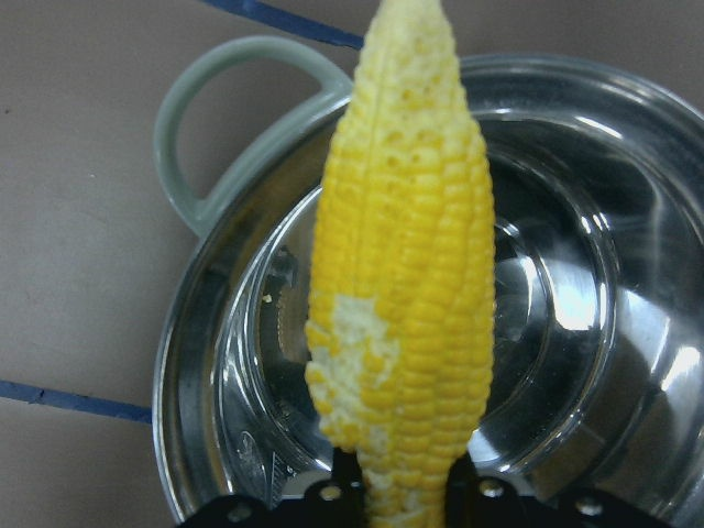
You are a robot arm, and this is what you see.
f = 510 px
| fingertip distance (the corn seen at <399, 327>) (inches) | 2 |
